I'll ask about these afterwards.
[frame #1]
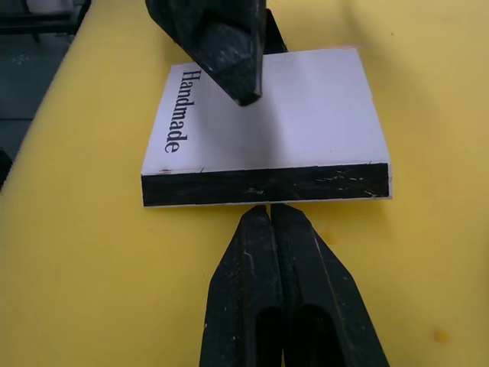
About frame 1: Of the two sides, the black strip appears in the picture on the right.
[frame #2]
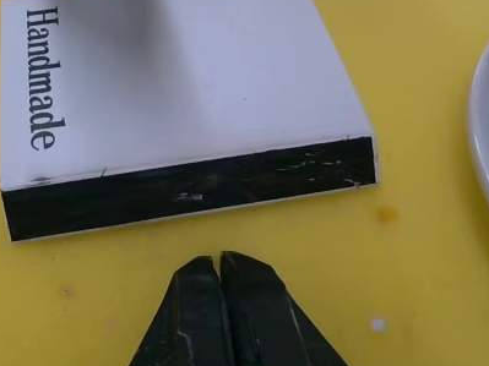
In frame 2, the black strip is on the left.
